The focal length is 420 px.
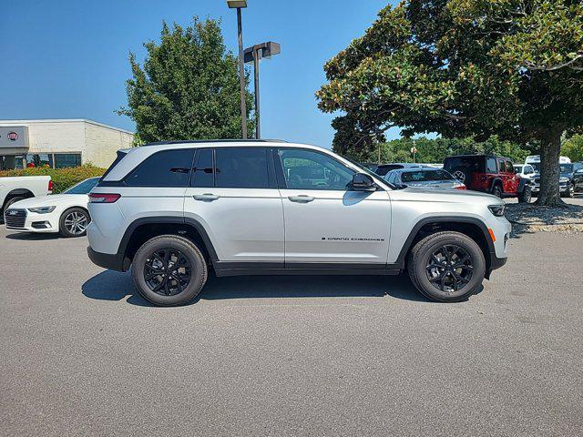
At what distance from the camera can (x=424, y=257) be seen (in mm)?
4738

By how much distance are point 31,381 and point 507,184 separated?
54.6ft

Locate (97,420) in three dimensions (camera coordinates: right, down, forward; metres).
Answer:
(-1.23, 1.28, 2.64)

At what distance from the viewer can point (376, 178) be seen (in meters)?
4.83

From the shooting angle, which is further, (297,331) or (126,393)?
(297,331)

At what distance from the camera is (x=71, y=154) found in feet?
89.1

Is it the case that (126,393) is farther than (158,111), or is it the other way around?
(158,111)

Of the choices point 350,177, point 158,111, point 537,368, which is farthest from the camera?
point 158,111

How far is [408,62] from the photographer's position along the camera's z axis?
10.2 m

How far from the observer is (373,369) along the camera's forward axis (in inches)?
128

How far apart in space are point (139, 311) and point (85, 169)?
14.0 m

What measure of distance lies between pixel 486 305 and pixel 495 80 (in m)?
5.74

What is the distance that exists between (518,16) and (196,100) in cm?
1317

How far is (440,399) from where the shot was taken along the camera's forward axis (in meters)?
2.83

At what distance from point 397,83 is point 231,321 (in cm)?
738

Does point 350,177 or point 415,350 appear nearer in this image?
point 415,350

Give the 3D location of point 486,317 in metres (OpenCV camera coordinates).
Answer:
(2.04, 1.03, 4.34)

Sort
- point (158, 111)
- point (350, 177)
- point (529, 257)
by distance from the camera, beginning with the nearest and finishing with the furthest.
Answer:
point (350, 177) → point (529, 257) → point (158, 111)

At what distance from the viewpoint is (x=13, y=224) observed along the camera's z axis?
9.42m

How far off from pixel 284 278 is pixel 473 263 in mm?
2494

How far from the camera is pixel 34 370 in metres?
3.30

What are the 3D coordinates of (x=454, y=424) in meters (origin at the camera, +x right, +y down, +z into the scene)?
(1.00, 1.27, 2.56)

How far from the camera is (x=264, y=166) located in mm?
4805
